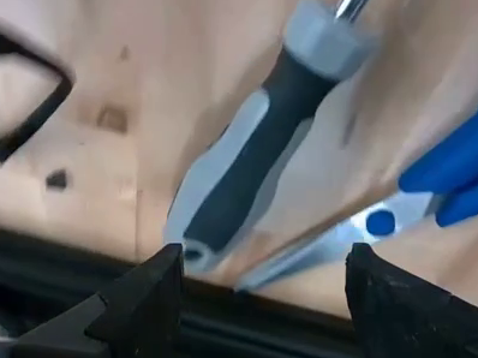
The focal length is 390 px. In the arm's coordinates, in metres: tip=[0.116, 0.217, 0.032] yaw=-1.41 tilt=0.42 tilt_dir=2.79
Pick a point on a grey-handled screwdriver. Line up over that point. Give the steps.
Grey-handled screwdriver: at (254, 157)
Where the gripper would land: (283, 184)
Gap right in the picture: about -0.007 m
Gap up in the picture: about 0.023 m
Picture right, in the arm's axes = (cos(yaw), sin(yaw)) = (cos(-1.41), sin(-1.41)) = (0.160, -0.987)
Picture up, in the arm's axes = (-sin(yaw), cos(yaw)) = (0.987, 0.160)
Move = gap right * picture right + gap up * picture up = -0.007 * (0.160, -0.987) + 0.023 * (0.987, 0.160) = (0.022, 0.011) m
Target = tip + move = (0.116, 0.217) + (0.022, 0.011) = (0.138, 0.228) m
Distance to move = sqrt(0.022^2 + 0.011^2) = 0.025 m
Lined up before moving (within 0.02 m)? 0.025 >= 0.02, so no
